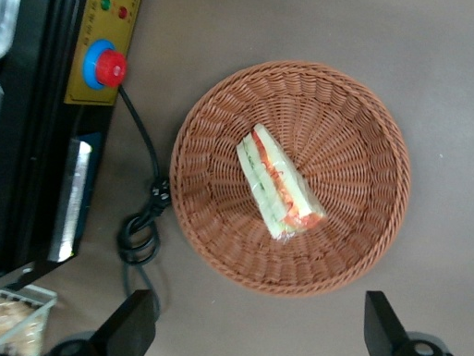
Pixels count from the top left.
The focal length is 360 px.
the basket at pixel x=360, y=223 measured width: 0.293 metres
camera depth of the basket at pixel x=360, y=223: 0.478 metres
